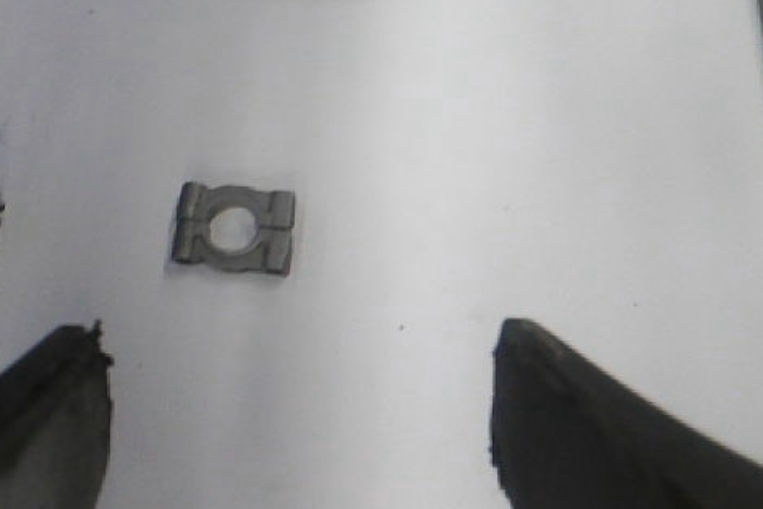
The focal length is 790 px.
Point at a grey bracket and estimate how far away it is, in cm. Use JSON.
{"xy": [235, 230], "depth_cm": 36.0}
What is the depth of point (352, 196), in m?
0.365
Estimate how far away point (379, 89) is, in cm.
38.6
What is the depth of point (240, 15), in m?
0.410
